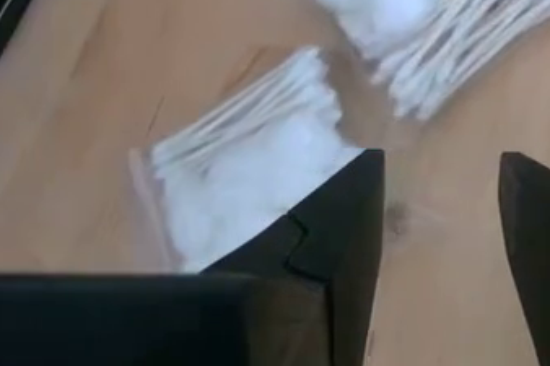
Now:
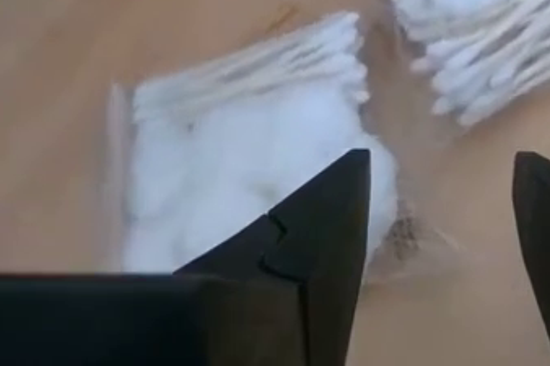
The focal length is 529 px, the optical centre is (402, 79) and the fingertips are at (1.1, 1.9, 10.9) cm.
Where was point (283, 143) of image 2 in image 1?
[284, 170]
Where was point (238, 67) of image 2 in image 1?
[230, 114]
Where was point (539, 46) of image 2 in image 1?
[467, 43]
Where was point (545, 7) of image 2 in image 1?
[466, 9]
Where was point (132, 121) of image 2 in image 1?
[156, 178]
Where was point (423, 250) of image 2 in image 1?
[411, 226]
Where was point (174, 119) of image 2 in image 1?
[190, 169]
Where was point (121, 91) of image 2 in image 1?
[139, 155]
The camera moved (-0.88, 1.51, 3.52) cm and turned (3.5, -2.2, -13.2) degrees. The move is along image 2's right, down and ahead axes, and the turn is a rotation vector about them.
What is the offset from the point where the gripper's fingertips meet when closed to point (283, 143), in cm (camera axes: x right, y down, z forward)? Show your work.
Same point in image 1: (284, 170)
Lens distortion: small
With the camera's turn undone = (284, 170) rotated by (-3.5, 2.2, 13.2) degrees = (282, 175)
Parallax in y = 175 - 143 = 32 px
Pixels from centre = 175 - 79 = 96 px
Depth = (focal length × move down - pixels from centre × move ahead) / parallax = (529 × 1.51 - 96 × 3.52) / 32 = (798.79 - 337.92) / 32 = 460.87 / 32 = 14.4 cm
Right of the camera = (x - centre x) × depth / focal length = (283 - 402) × 14.4 / 529 = -3.2 cm
Down from the camera = (y - centre y) × depth / focal length = (143 - 79) × 14.4 / 529 = 1.7 cm
From the fingertips = (right, down, depth) - fingertips = (-3.2, 1.7, 14.4) - (1.1, 1.9, 10.9) = (-4.3, -0.2, 3.5) cm
Would closing now pinch that exact spot? no
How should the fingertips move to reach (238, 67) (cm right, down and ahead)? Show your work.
Same point in image 1: (230, 114)
Lens distortion: small
With the camera's turn undone = (230, 114) rotated by (-3.5, 2.2, 13.2) degrees = (244, 108)
Parallax in y = 108 - 67 = 41 px
Pixels from centre = 108 - 79 = 29 px
Depth = (focal length × move down - pixels from centre × move ahead) / parallax = (529 × 1.51 - 29 × 3.52) / 41 = (798.79 - 102.08) / 41 = 696.71 / 41 = 17.0 cm
Right of the camera = (x - centre x) × depth / focal length = (238 - 402) × 17.0 / 529 = -5.3 cm
Down from the camera = (y - centre y) × depth / focal length = (67 - 79) × 17.0 / 529 = -0.4 cm
From the fingertips = (right, down, depth) - fingertips = (-5.3, -0.4, 17.0) - (1.1, 1.9, 10.9) = (-6.4, -2.3, 6.1) cm
Would closing now pinch that exact spot? no
